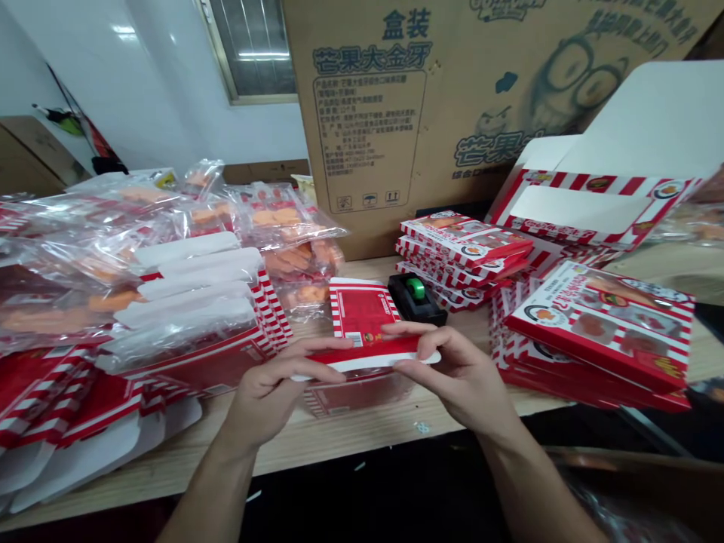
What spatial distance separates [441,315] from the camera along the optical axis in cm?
42.9

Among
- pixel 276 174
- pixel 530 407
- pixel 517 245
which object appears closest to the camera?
pixel 530 407

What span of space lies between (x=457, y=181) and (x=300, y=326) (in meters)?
0.531

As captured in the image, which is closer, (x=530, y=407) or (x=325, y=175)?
(x=530, y=407)

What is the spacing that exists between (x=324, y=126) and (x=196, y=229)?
1.088ft

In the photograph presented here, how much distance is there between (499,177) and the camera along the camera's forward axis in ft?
1.862

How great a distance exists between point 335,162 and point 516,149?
1.260 ft

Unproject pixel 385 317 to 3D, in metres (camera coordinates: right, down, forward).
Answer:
(0.040, 0.112, 0.445)

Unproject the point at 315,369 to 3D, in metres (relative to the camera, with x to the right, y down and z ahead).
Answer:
(-0.035, 0.096, 0.172)

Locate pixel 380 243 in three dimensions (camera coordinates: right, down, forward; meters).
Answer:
(0.046, -0.101, 0.653)

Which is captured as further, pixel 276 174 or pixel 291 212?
pixel 276 174

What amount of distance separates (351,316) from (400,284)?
0.444 ft

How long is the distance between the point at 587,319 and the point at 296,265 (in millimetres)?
444

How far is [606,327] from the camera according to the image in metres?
0.283

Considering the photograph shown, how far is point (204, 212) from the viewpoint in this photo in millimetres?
432

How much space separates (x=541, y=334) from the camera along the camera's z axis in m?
0.279

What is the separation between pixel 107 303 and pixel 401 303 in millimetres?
475

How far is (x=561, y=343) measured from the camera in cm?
27.0

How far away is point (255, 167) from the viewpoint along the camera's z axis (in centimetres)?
182.1

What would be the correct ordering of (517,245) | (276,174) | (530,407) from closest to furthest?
(530,407)
(517,245)
(276,174)

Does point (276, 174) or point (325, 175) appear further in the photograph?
point (276, 174)

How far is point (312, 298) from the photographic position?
0.484 meters

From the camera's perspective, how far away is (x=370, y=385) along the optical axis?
353 mm
